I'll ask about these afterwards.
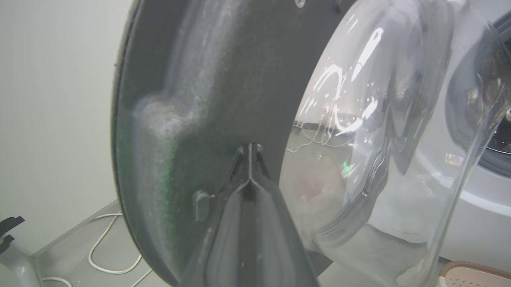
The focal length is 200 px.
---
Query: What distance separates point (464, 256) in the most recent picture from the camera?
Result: That's 46.1 centimeters.
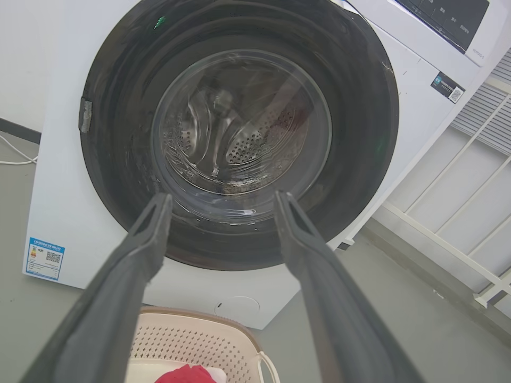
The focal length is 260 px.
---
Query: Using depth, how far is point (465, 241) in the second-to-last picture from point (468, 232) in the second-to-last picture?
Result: Around 3.1 centimeters, point to point.
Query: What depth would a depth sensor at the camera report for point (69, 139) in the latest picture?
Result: It's 38.2 centimeters away.
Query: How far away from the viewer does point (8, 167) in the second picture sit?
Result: Its depth is about 76.2 centimeters.
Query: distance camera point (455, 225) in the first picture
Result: About 44.1 centimeters from the camera.
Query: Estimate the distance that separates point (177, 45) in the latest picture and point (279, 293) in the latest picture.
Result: 57.2 centimeters or so.
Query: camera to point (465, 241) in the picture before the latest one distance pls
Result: Approximately 44.3 centimeters.
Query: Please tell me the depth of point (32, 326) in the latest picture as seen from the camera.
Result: It's 47.5 centimeters away.
